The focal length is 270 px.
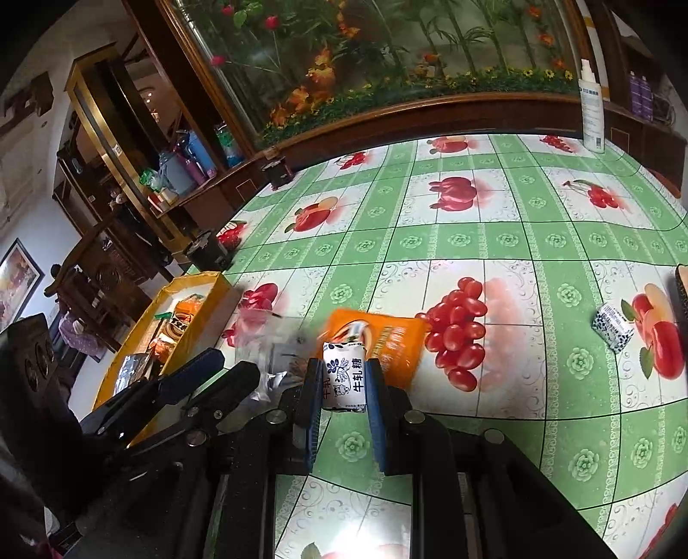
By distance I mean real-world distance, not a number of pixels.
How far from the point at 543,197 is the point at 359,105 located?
108.5 cm

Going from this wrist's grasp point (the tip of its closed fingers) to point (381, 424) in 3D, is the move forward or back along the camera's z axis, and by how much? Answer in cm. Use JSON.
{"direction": "back", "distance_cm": 5.3}

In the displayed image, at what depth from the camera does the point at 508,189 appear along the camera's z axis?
0.836 ft

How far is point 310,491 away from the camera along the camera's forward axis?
0.137 metres

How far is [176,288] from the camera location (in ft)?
1.159

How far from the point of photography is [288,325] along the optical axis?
0.248m

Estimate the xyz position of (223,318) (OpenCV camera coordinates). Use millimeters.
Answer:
(-135, 25, 285)

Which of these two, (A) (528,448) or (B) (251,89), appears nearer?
(A) (528,448)

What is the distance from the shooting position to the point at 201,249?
35.3 centimetres

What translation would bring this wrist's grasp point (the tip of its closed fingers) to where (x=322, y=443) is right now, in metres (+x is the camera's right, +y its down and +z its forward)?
(-0.013, 0.063, 0.029)

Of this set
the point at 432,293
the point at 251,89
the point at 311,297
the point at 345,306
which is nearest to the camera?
the point at 432,293

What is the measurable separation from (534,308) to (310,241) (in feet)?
0.872

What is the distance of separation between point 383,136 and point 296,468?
4.067ft

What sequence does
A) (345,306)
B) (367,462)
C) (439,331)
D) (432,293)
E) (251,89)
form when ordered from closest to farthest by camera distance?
(367,462) < (439,331) < (432,293) < (345,306) < (251,89)

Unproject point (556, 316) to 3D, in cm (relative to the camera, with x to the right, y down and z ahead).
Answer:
(15.8, 1.4, 14.4)

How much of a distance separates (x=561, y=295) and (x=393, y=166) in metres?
0.346

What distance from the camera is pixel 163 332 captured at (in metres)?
0.258

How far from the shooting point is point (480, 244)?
0.717 feet

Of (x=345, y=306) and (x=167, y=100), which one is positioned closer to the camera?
(x=345, y=306)

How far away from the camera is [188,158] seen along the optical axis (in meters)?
1.349

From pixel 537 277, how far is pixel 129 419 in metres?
0.317

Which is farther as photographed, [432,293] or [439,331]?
[432,293]

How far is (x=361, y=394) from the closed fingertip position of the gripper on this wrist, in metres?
0.019

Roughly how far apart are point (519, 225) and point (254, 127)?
1.470 m

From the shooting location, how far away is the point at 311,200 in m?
0.431

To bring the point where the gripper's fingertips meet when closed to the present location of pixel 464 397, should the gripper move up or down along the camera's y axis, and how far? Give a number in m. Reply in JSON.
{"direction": "down", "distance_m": 0.026}

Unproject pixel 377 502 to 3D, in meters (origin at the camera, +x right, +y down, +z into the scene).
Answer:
(0.022, 0.120, 0.119)
